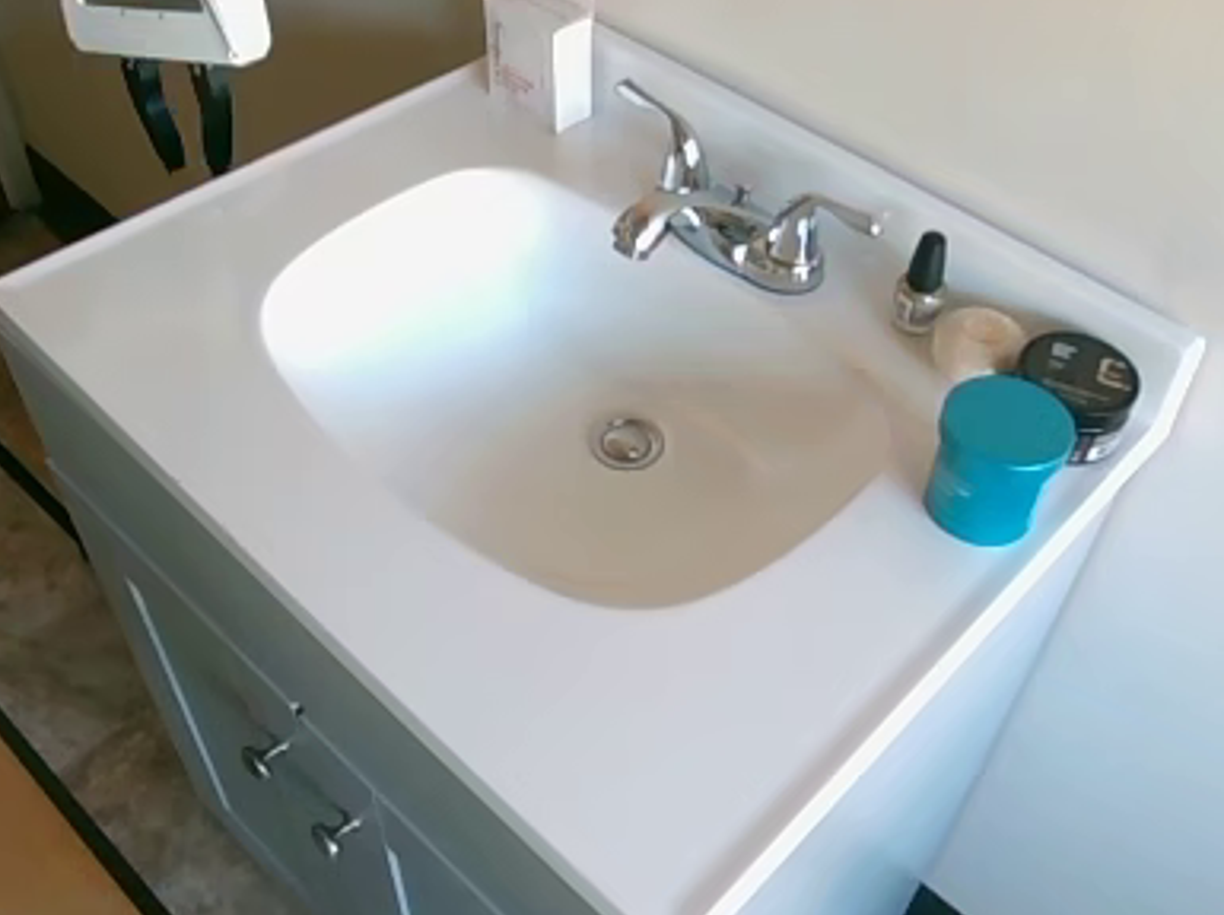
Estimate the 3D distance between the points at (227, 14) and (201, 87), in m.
0.082
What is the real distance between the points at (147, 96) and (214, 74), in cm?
7.4
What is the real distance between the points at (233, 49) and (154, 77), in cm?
12.4
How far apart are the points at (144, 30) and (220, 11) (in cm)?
9.7
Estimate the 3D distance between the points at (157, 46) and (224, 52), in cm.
7.5
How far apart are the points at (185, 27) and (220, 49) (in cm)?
3.7
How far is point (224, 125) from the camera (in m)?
1.017
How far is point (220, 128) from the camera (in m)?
1.015
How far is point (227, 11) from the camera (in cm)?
92.2
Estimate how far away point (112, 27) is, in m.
0.993
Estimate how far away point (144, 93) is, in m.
1.022
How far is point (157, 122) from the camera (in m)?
1.030
